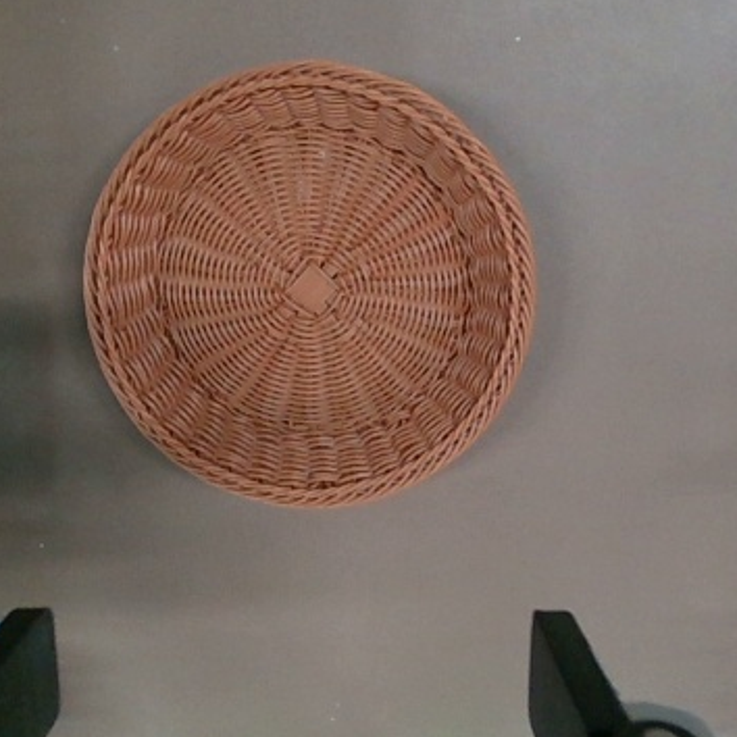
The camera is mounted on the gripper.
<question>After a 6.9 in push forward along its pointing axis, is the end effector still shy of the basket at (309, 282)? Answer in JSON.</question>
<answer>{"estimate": true}</answer>
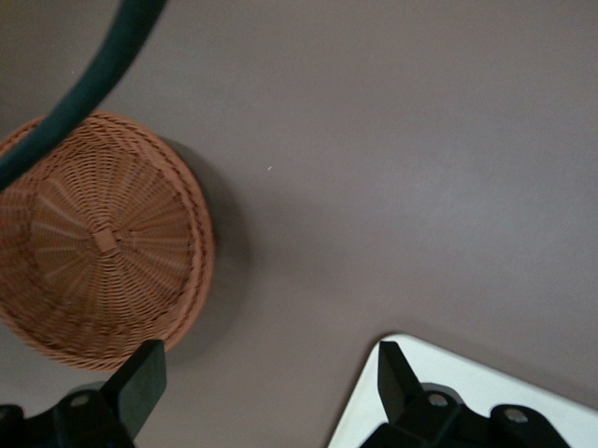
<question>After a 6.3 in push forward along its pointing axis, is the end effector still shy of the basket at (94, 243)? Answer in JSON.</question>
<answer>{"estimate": true}</answer>
